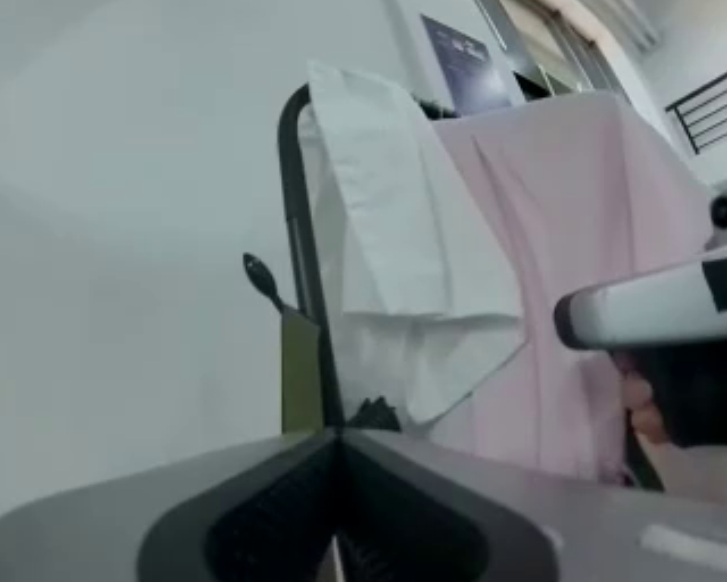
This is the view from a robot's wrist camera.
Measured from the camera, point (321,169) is 30 cm away.
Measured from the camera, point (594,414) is 22 cm away.
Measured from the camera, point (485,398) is 29 cm away.
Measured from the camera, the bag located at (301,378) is 25 cm away.
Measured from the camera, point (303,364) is 25 cm away.
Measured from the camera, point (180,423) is 39 cm away.
